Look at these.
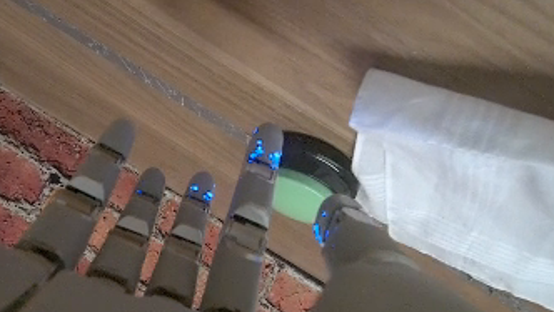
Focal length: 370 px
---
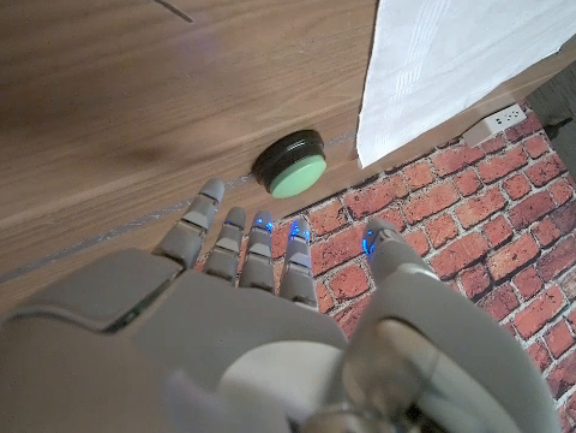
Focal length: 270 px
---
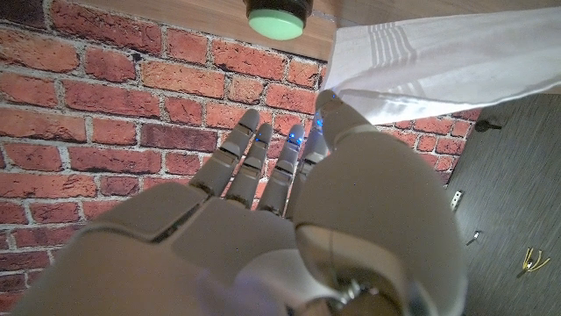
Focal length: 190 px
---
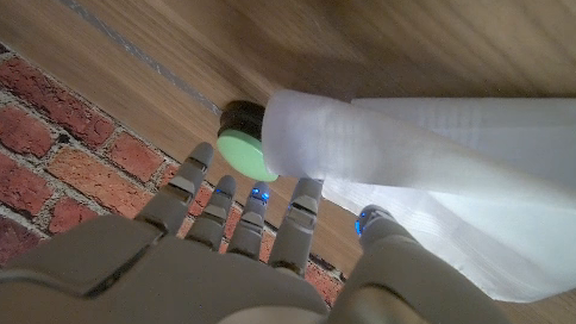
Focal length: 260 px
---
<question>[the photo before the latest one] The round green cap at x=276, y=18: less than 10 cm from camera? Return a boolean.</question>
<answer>false</answer>
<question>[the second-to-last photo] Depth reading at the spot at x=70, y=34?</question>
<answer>39.8 cm</answer>
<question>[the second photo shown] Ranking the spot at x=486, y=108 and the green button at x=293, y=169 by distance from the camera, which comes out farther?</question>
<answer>the spot at x=486, y=108</answer>
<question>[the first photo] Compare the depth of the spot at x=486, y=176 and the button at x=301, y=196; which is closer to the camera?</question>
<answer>the spot at x=486, y=176</answer>
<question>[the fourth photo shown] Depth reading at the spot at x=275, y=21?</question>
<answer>16.7 cm</answer>
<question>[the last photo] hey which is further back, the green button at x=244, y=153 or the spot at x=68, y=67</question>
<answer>the spot at x=68, y=67</answer>
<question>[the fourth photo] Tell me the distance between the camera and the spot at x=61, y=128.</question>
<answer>42.4 cm</answer>
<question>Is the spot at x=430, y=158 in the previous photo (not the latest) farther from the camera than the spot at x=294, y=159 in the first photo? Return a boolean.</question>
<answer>true</answer>
